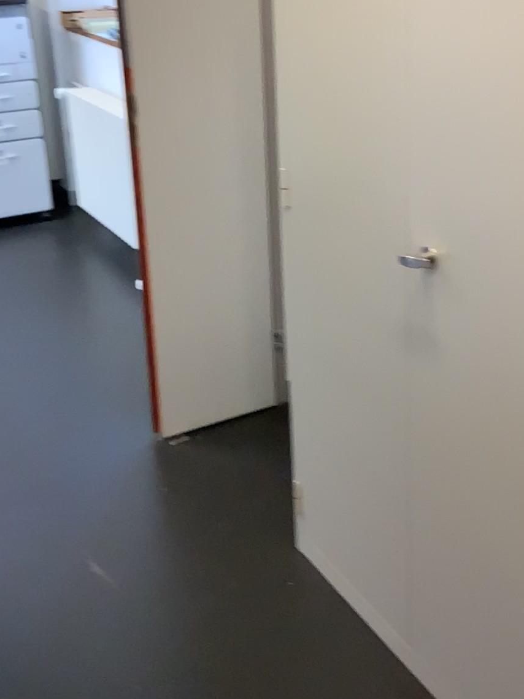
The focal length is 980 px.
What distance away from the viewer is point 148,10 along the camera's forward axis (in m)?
2.55

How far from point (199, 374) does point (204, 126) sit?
0.77m

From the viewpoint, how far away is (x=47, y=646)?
2282 mm

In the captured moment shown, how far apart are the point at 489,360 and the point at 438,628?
641 mm

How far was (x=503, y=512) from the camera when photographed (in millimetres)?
1680

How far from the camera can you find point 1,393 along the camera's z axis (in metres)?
3.40

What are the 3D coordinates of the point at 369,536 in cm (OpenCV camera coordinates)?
(23, 40, 215)

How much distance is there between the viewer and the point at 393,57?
5.36ft

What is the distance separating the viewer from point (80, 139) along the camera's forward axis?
4562mm

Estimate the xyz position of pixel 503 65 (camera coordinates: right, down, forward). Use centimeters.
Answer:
(35, -41, 139)

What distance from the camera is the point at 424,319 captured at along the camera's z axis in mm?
1744

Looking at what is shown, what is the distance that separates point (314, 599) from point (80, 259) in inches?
103

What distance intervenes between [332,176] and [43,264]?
2.86 metres

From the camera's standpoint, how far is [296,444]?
2.39 m

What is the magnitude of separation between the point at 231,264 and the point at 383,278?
1224 millimetres

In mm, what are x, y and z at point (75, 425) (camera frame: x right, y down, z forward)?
(-584, 234, 3179)

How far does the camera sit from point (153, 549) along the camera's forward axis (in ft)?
8.45
